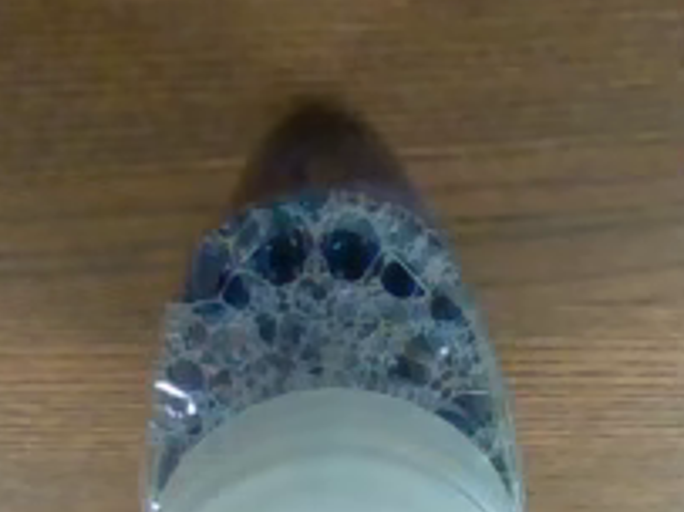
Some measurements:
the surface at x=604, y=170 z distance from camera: 8.9 in
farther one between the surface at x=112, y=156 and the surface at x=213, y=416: the surface at x=112, y=156
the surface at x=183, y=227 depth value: 9.0 in
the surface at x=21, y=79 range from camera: 8.8 in
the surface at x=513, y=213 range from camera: 9.0 in
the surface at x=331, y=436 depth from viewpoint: 4.3 in
